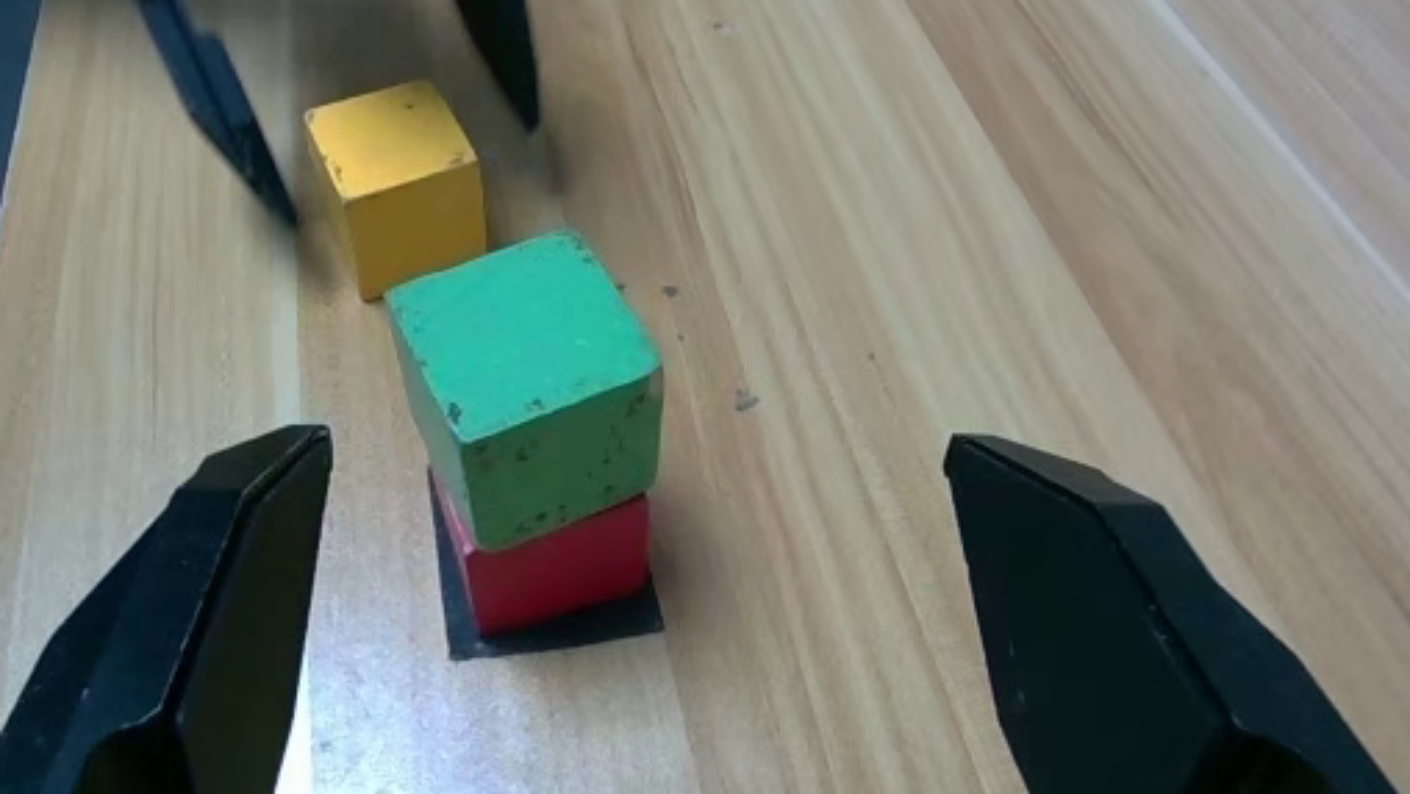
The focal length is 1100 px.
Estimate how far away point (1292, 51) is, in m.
0.367
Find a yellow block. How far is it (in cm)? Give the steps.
Location: (392, 154)
Opposite edges: (336, 207), (475, 159)
Apparent span = sqrt((475 - 336)**2 + (207 - 159)**2) = 147 px
True span ~ 3.9 cm
Depth = focal length * true span / apparent span = 1100 * 3.9 / 147 = 29.2 cm
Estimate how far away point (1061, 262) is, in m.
0.312
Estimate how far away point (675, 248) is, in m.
0.322
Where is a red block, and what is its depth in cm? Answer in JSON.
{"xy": [592, 562], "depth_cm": 23.7}
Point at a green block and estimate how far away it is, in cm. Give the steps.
Location: (528, 362)
Opposite edges: (488, 256), (583, 514)
Apparent span = sqrt((583 - 488)**2 + (514 - 256)**2) = 275 px
True span ~ 5.4 cm
Depth = focal length * true span / apparent span = 1100 * 5.4 / 275 = 21.6 cm
